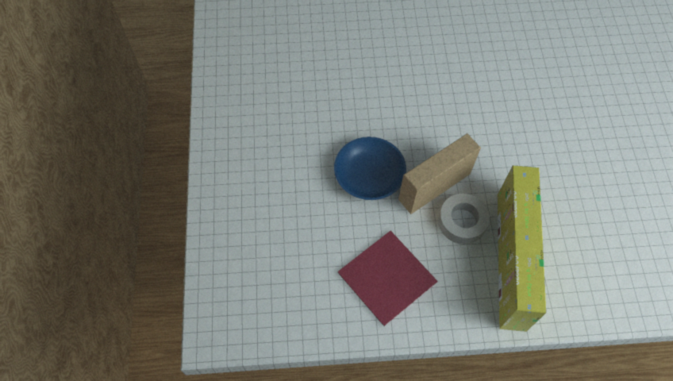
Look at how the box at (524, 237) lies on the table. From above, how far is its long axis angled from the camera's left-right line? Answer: About 84 deg.
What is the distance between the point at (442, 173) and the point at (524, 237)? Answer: About 0.112 metres.
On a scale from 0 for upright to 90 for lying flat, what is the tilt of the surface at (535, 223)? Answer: About 90 deg.
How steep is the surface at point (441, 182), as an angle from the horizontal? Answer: About 90 deg.
